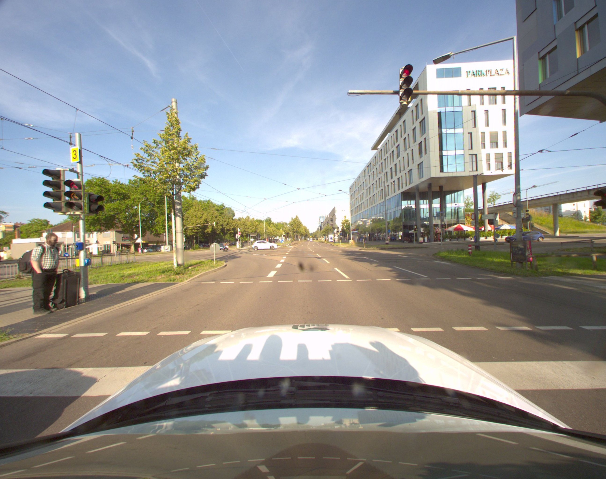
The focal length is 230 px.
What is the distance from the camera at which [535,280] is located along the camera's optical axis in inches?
288

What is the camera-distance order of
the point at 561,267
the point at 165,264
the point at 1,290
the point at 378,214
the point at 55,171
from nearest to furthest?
the point at 55,171 → the point at 1,290 → the point at 561,267 → the point at 165,264 → the point at 378,214

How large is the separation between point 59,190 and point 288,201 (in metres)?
20.5

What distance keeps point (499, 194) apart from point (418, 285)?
233 ft

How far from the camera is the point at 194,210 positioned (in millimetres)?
56989

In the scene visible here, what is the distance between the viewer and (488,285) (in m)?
6.79

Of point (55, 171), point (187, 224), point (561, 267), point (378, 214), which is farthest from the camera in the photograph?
point (378, 214)

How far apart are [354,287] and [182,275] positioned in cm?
741

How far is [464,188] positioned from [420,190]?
29.0ft

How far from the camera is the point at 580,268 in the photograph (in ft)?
28.9

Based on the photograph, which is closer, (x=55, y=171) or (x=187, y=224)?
(x=55, y=171)

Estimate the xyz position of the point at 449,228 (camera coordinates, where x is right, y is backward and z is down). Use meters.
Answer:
(28.39, -43.28, -2.19)

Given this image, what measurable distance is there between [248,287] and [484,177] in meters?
46.1

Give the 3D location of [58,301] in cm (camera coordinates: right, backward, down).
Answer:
(-559, -531, 140)

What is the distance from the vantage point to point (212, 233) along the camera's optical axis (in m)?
66.4

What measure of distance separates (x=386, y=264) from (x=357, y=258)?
408 centimetres

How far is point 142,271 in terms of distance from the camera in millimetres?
12144

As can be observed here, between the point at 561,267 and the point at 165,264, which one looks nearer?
the point at 561,267

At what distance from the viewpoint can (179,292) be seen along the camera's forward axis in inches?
269

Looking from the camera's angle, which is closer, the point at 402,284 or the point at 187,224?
the point at 402,284

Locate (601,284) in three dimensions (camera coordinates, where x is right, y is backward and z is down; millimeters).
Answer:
(8574, -6359, 1274)

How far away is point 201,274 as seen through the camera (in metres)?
9.79

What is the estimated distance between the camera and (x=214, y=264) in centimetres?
1403
